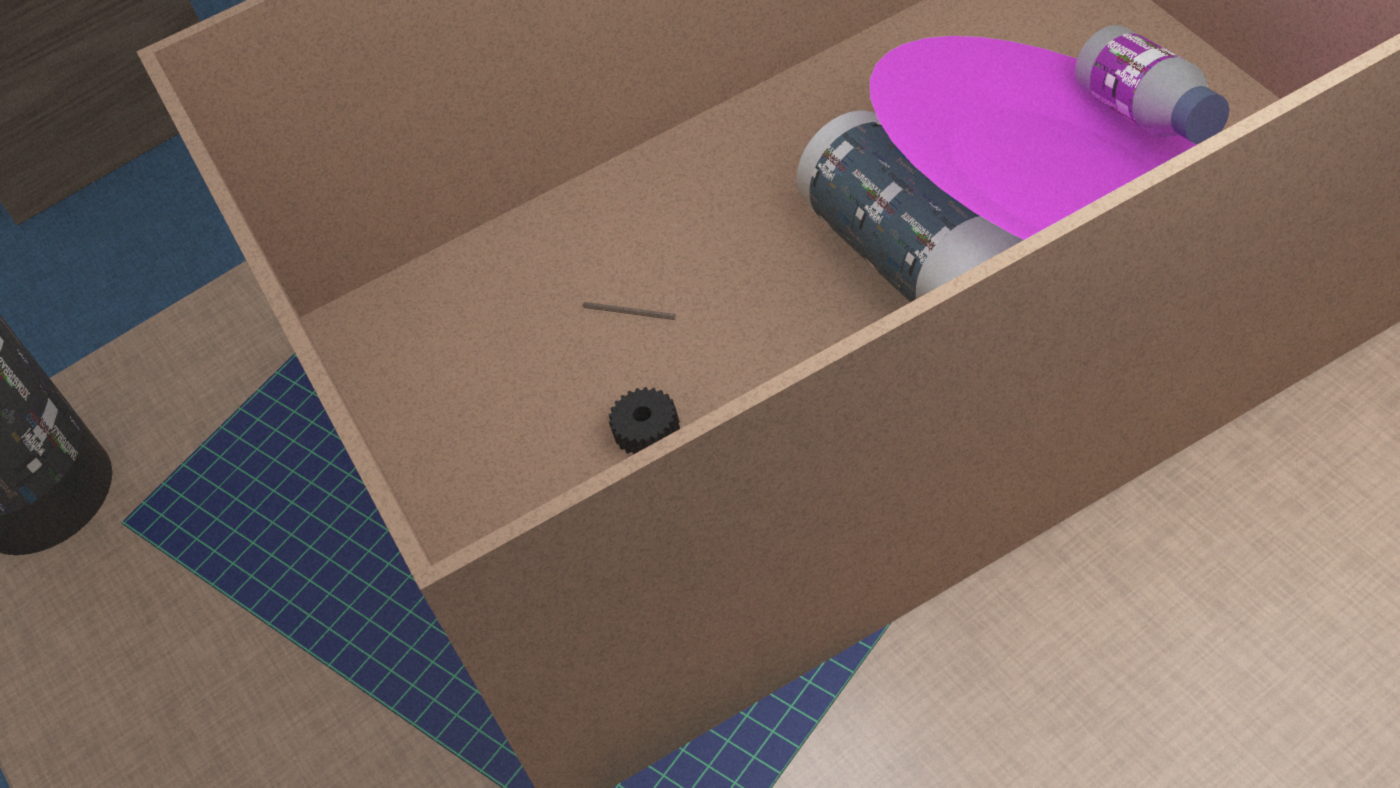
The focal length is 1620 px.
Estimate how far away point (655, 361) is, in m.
0.953
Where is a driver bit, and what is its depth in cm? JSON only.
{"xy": [629, 310], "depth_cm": 97.6}
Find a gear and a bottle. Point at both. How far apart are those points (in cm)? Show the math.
Gear: at (643, 419), depth ≈ 92.4 cm
Bottle: at (1150, 85), depth ≈ 92.3 cm
Difference across the image ≈ 34.6 cm
Depth difference = 92.4 - 92.3 = 0.1 cm
Straight-line distance = sqrt(difference across the image^2 + depth difference^2) = sqrt(34.6^2 + 0.1^2) = 34.6 cm
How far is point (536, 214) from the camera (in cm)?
104.5
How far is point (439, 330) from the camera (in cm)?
99.7
